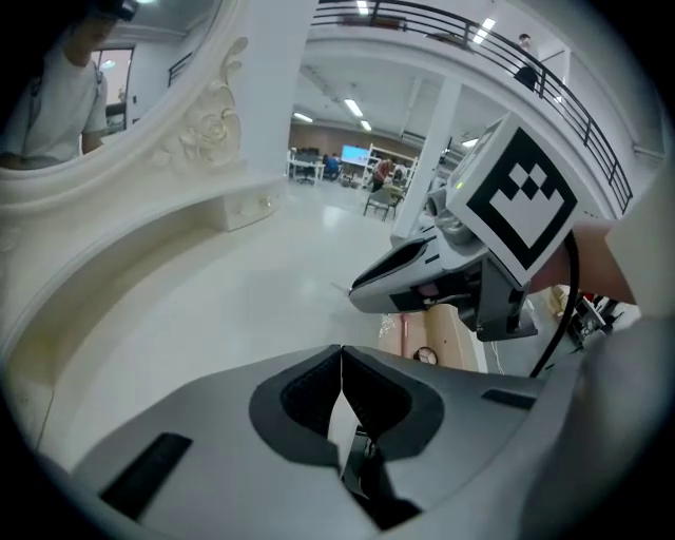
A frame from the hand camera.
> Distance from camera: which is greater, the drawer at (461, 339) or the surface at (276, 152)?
The surface at (276, 152).
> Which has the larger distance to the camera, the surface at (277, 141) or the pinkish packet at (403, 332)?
The surface at (277, 141).
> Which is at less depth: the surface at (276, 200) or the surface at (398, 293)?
The surface at (398, 293).
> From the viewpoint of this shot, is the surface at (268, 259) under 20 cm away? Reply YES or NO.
NO.
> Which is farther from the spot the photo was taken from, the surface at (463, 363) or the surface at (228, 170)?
The surface at (228, 170).
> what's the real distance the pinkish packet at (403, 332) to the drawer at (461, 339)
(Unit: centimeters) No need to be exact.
Approximately 13 cm.
